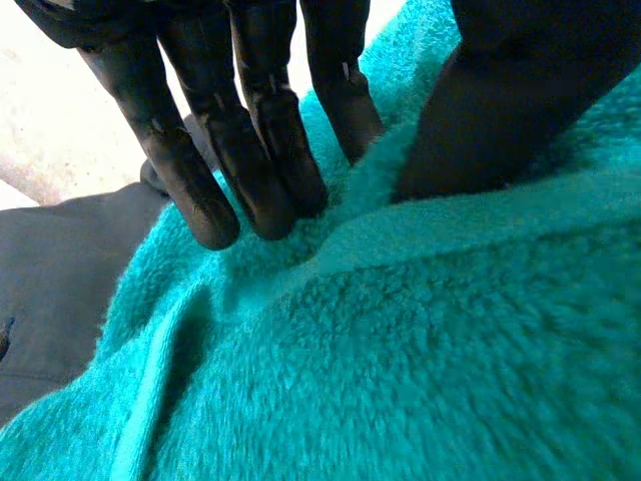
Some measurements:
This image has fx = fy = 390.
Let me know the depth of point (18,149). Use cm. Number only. 44.2
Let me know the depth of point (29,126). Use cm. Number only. 43.8
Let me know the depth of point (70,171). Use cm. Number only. 46.5
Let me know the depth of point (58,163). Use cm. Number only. 45.8
